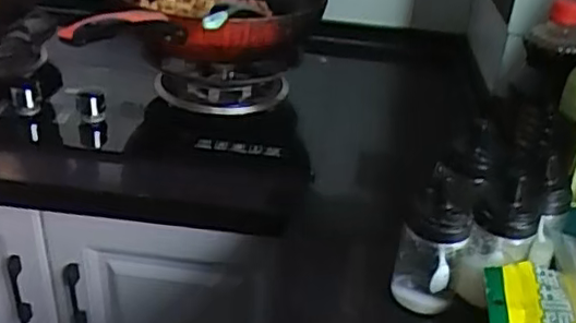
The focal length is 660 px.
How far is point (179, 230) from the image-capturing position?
776 mm

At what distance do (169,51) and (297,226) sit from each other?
0.894 feet

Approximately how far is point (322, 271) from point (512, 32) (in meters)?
0.52

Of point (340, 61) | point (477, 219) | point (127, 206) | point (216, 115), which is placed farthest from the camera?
point (340, 61)

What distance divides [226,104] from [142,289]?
280mm

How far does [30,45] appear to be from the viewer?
38.76 inches

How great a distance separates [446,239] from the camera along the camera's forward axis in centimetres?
60.5

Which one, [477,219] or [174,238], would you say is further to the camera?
[174,238]

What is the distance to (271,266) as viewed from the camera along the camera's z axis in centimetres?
82.4

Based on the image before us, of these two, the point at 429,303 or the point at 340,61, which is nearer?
the point at 429,303

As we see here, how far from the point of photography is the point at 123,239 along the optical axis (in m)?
0.80

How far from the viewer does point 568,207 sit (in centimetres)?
68.1

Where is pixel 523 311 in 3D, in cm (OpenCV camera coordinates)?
(20.9, 13.3, 58.2)

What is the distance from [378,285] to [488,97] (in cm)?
41.1

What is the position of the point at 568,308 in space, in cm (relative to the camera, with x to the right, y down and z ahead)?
(25.0, 13.1, 58.3)

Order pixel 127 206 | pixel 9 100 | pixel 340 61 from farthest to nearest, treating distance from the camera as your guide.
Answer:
pixel 340 61 → pixel 9 100 → pixel 127 206

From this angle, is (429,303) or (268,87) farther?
(268,87)

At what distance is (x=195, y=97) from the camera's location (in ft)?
2.98

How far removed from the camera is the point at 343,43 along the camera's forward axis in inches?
51.11

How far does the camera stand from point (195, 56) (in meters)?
0.85

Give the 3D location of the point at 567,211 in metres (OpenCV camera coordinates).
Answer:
(0.292, 0.052, 0.683)

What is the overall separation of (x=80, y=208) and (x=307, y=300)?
0.30 m

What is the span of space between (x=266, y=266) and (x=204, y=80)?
260 millimetres
